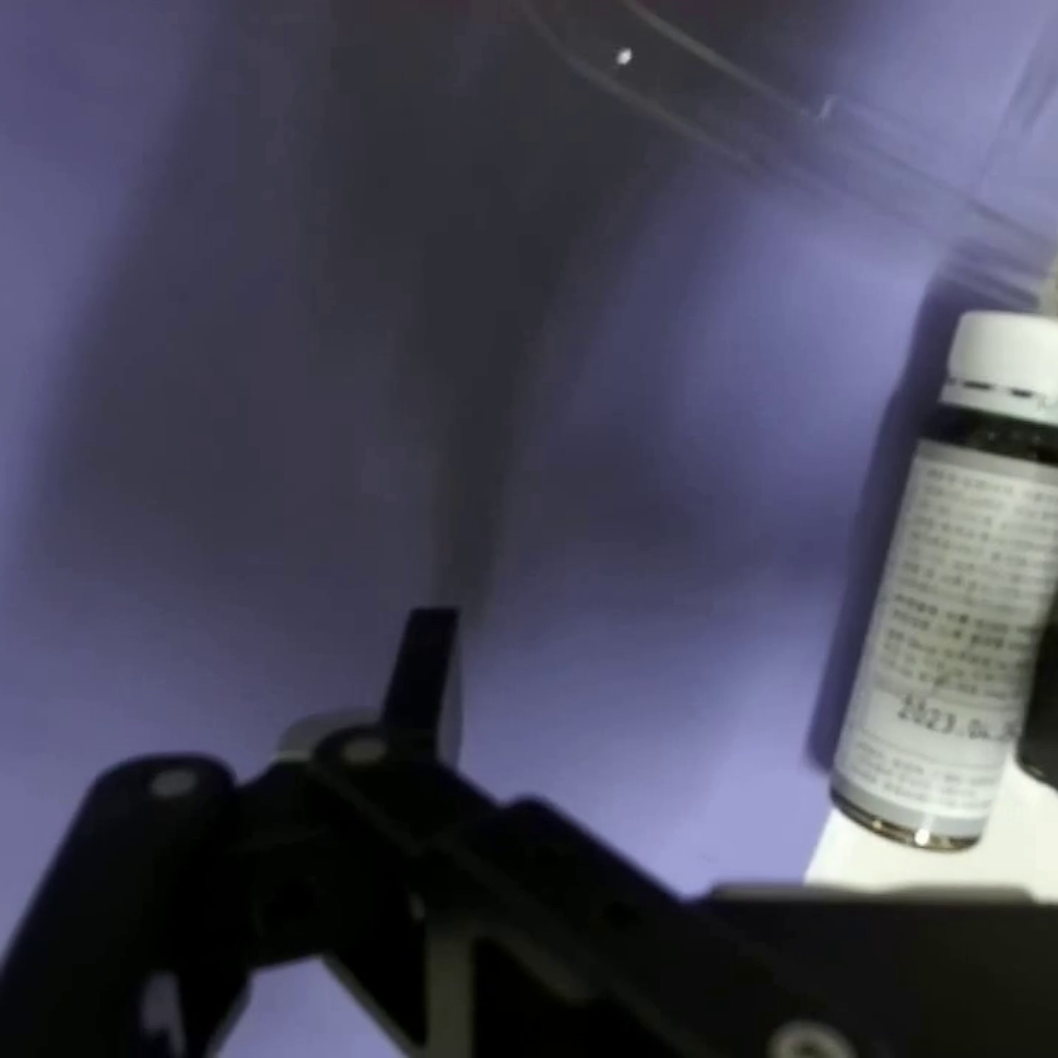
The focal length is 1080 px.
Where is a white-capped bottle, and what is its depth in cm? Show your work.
Location: (961, 619)
Endpoints: (897, 841), (1044, 316)
Size in the image = sqrt((1044 - 897)^2 + (841 - 316)^2) = 545 px
True size: about 8.1 cm
Distance = focal length * true size / size in the image = 1080 * 8.1 / 545 = 16.1 cm
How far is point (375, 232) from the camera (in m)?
0.16
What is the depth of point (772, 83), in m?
0.16
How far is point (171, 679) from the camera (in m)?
0.17
